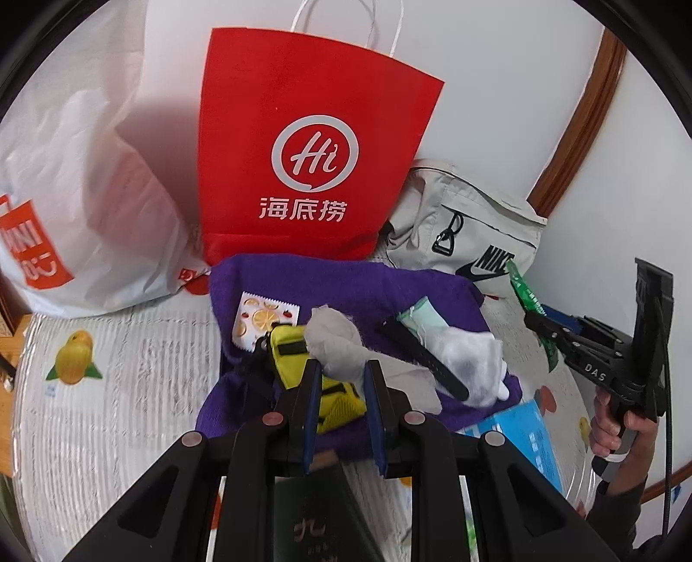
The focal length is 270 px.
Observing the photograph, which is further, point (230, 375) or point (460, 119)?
point (460, 119)

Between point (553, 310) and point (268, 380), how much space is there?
29.5 cm

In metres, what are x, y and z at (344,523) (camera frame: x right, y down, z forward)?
(0.002, 0.142, 0.125)

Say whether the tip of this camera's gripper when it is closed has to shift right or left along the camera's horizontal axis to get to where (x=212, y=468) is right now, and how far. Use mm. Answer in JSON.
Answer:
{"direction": "left", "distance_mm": 38}

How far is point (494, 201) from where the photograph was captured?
34.0cm

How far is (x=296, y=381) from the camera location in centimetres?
21.5

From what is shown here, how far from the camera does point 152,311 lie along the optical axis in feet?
0.788

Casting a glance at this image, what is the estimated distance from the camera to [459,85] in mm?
288

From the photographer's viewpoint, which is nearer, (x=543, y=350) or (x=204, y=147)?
(x=204, y=147)

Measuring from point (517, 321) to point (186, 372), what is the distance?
53.4 centimetres

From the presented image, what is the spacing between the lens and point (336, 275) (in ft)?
1.029

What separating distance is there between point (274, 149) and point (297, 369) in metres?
0.201

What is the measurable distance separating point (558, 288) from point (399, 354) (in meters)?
0.559

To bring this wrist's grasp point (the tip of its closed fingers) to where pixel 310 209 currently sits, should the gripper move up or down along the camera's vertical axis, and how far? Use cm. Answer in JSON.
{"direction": "up", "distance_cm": 13.4}

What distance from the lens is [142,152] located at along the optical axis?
0.732ft

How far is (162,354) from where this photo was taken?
0.711 ft

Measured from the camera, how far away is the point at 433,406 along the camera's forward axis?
14.0cm

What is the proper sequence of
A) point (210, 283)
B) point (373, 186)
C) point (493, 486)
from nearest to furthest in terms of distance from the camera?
point (493, 486), point (210, 283), point (373, 186)

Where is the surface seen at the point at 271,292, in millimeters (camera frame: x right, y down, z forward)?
(-77, -9, 286)

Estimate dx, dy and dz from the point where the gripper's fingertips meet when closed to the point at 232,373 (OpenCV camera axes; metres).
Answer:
(-0.087, 0.024, 0.065)

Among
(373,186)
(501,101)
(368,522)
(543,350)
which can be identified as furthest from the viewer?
(543,350)

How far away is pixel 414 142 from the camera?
0.801ft

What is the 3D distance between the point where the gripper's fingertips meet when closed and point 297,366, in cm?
10.6

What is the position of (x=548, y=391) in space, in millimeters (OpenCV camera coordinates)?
(355, 157, 334)

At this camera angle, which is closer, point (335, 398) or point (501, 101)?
point (335, 398)

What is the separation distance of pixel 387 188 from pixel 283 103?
0.501 feet

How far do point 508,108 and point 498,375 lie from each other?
47.4 centimetres
